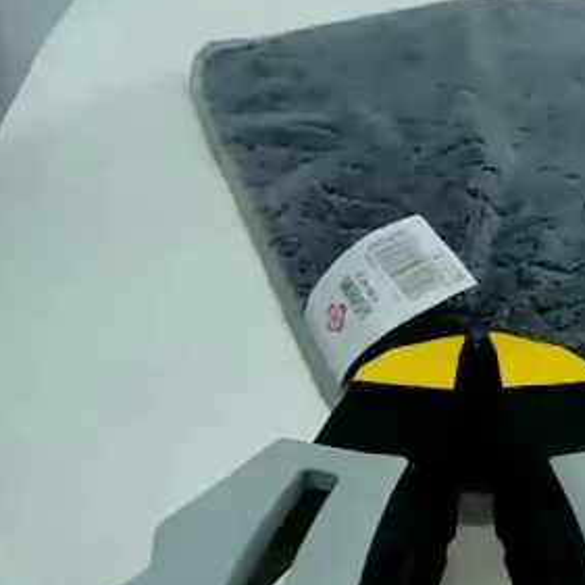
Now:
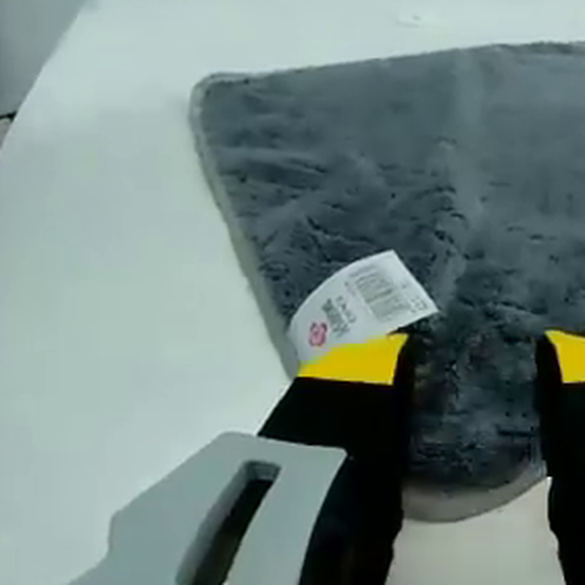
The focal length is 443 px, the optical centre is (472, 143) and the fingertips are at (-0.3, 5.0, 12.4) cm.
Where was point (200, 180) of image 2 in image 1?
[205, 151]
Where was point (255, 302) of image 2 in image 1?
[267, 280]
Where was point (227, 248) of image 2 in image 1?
[236, 222]
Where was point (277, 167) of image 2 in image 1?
[285, 131]
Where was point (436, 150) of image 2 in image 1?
[457, 99]
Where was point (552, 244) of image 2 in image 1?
out of view
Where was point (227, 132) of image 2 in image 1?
[232, 99]
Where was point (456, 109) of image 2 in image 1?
[471, 57]
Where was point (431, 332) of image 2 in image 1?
[469, 308]
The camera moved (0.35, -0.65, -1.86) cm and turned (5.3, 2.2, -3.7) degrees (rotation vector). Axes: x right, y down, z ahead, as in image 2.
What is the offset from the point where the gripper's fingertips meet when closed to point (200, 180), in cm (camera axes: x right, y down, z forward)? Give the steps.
In image 1: (205, 151)
Lens distortion: too large to triangulate
Depth ~ 21.3 cm
Right of the camera ~ -15.1 cm
Down from the camera ~ 2.1 cm
Offset = (right, down, depth) - fingertips = (-15.1, 2.1, 21.3) - (-0.3, 5.0, 12.4) = (-14.8, -2.9, 8.9) cm
Would closing now pinch that exact spot? no
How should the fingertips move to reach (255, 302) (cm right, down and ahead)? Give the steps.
In image 1: (267, 280)
Lens distortion: too large to triangulate
Depth ~ 15.3 cm
Right of the camera ~ -8.7 cm
Down from the camera ~ 6.4 cm
Offset = (right, down, depth) - fingertips = (-8.7, 6.4, 15.3) - (-0.3, 5.0, 12.4) = (-8.4, 1.4, 2.9) cm
Would closing now pinch that exact spot? no
